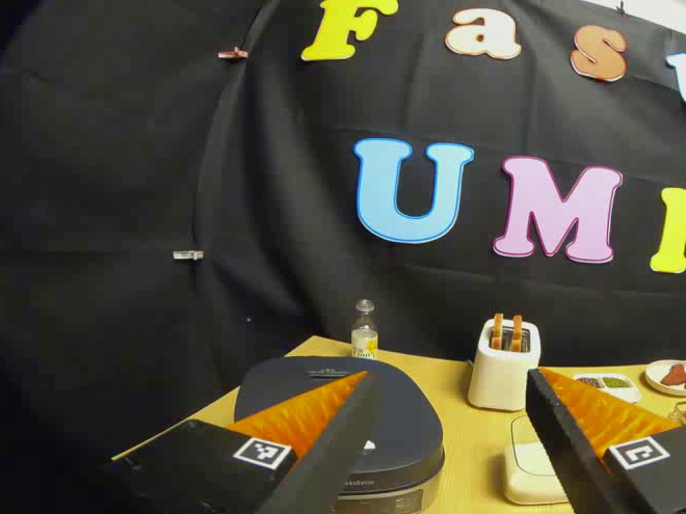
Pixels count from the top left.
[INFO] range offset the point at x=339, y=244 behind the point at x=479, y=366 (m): 0.34
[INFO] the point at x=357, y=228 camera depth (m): 0.88
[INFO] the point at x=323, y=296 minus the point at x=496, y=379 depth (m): 0.39
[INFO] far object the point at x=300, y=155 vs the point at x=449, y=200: point at x=300, y=155
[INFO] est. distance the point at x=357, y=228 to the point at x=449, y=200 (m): 0.26
